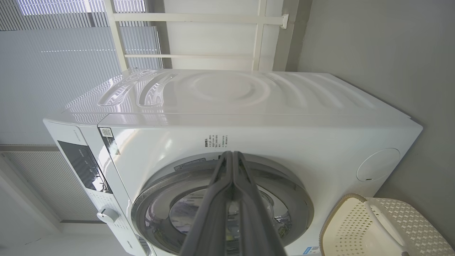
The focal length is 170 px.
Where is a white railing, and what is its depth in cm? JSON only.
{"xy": [260, 20], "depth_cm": 89.3}
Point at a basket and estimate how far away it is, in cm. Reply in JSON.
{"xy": [356, 225], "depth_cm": 50.8}
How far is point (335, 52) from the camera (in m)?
0.660
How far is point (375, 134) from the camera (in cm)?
34.5
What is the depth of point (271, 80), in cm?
48.1
